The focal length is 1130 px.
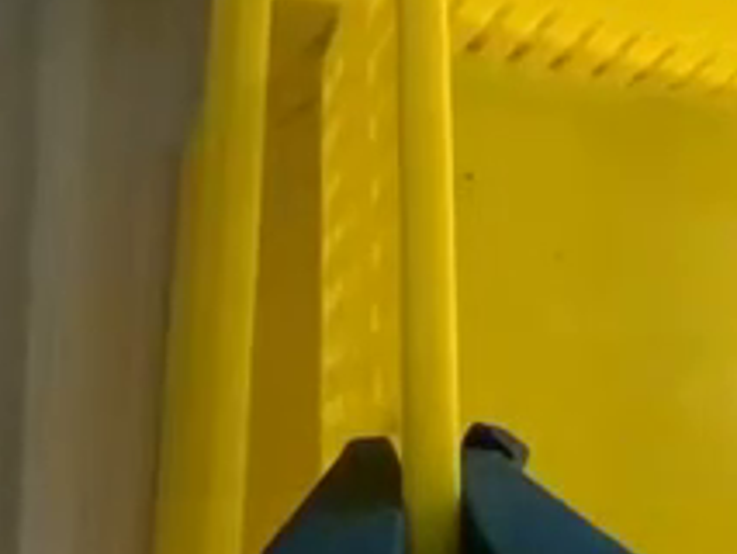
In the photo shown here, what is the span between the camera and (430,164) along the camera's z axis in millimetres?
105

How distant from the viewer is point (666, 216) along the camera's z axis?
0.202 metres

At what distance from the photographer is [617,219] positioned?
197mm

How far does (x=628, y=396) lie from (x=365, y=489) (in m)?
0.107

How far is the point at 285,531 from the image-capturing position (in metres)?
0.083

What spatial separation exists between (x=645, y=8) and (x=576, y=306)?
49 millimetres

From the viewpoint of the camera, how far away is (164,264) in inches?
9.80

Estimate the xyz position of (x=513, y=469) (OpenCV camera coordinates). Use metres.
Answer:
(0.013, 0.017, 0.099)

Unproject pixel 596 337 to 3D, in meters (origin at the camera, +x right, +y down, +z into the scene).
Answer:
(0.038, 0.010, 0.190)

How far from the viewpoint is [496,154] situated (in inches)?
7.38

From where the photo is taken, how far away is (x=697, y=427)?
196mm

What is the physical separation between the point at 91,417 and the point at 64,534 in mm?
25

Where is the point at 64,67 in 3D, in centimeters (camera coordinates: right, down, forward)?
(-6.6, -4.5, 24.3)

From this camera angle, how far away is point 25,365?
0.231m

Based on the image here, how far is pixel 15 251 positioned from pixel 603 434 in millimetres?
125

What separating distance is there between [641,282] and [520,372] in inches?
1.21

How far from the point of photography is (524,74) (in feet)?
0.633
